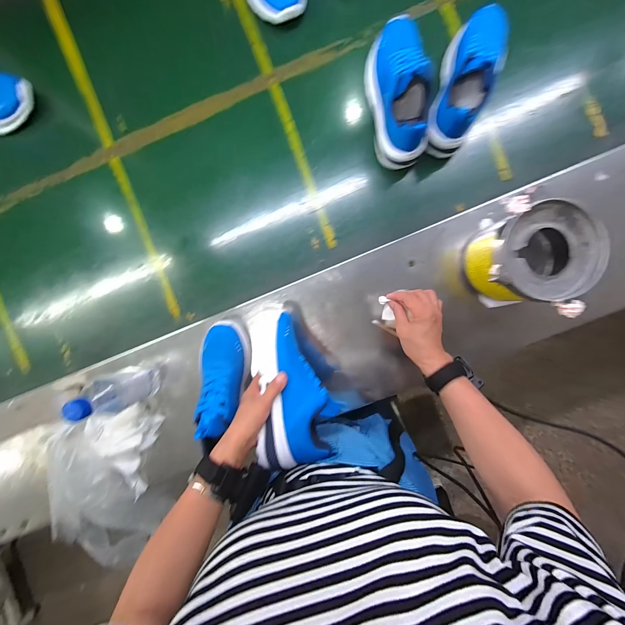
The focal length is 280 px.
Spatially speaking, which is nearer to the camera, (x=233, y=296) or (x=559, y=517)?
(x=559, y=517)

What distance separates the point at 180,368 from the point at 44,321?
29.5 cm

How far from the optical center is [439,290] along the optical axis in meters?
0.51

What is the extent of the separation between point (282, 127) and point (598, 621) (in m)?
0.70

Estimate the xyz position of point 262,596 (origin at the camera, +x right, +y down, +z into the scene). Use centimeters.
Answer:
(-3.7, 21.1, 20.5)

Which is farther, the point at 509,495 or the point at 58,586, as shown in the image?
the point at 58,586

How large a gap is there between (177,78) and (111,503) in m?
0.87

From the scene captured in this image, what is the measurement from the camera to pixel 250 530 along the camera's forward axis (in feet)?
0.85

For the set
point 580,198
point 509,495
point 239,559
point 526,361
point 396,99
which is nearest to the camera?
point 239,559

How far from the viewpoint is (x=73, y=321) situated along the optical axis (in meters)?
0.56

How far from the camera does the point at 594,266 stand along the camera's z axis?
0.39m

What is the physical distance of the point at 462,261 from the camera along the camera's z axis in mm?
498

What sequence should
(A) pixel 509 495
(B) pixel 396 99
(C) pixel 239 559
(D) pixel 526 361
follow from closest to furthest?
(C) pixel 239 559
(A) pixel 509 495
(B) pixel 396 99
(D) pixel 526 361

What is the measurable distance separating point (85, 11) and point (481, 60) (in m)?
0.66

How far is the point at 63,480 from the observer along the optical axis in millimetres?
459

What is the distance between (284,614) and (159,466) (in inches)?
18.65

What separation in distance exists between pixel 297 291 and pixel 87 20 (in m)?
0.60

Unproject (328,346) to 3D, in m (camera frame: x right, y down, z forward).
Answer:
(0.030, 0.064, 0.518)

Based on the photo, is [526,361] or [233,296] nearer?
[233,296]

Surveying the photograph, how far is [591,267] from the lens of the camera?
0.39 m

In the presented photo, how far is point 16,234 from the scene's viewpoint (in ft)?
1.76

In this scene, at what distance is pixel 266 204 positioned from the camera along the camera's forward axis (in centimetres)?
58.2

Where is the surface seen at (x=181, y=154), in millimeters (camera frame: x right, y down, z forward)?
(-261, -317, 552)
